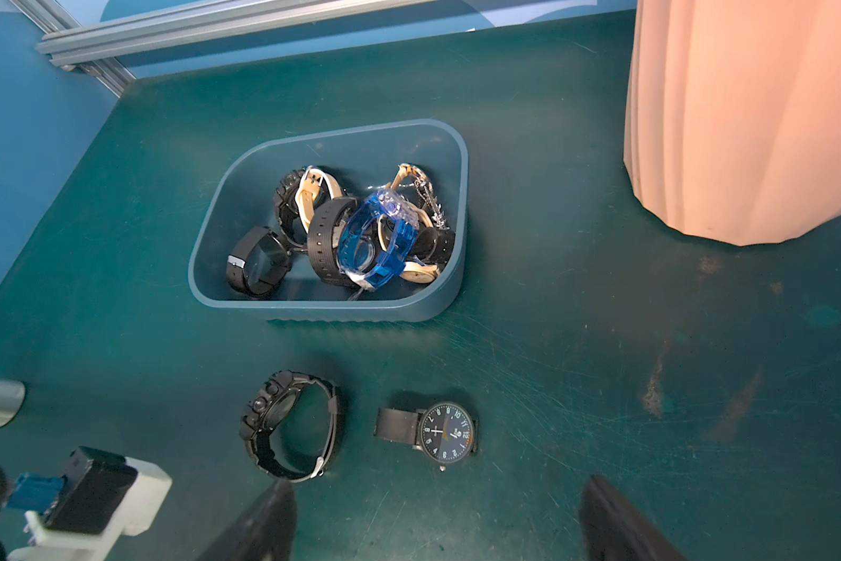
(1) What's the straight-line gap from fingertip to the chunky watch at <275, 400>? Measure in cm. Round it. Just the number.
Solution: 21
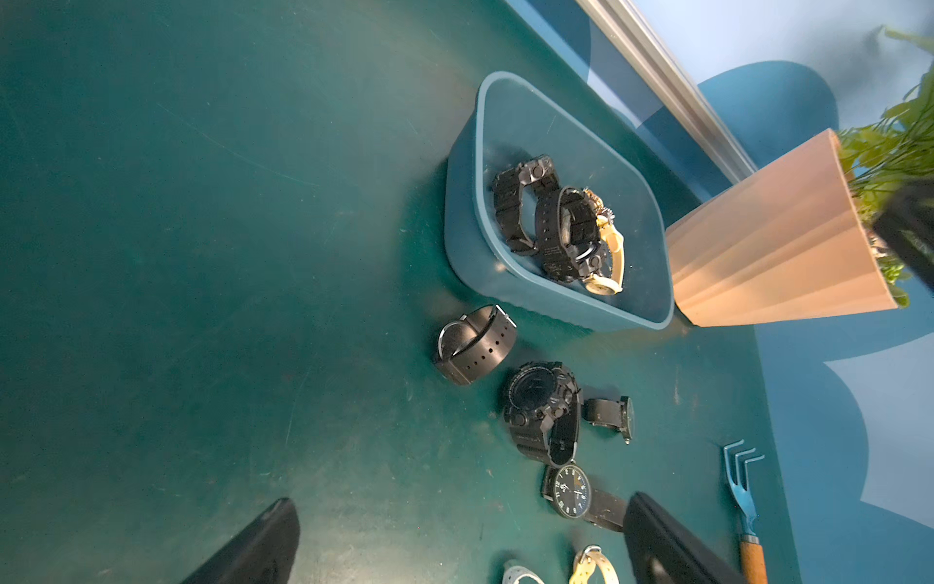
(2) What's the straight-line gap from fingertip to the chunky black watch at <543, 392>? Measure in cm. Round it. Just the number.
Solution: 15
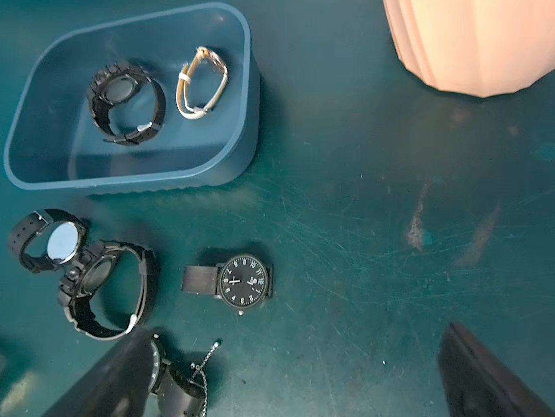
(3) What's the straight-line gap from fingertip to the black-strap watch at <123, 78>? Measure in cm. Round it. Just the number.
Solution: 34
